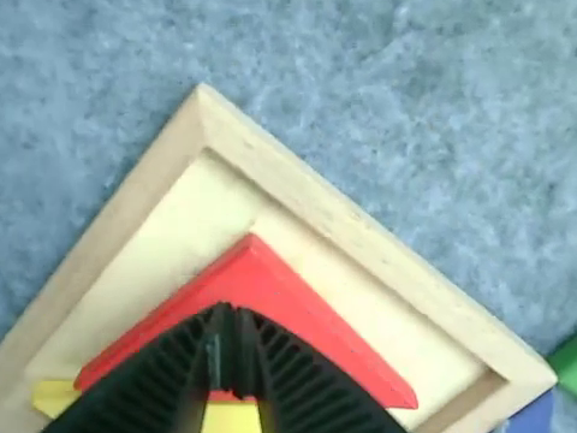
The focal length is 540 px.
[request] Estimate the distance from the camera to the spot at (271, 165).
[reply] ~12.6 centimetres.
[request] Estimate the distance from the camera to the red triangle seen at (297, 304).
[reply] ~13.6 centimetres.
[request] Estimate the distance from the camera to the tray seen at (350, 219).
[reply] ~13.2 centimetres.
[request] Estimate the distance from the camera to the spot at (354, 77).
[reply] ~12.4 centimetres.
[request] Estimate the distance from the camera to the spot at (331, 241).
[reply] ~13.6 centimetres.
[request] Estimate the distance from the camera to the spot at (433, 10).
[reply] ~12.0 centimetres.
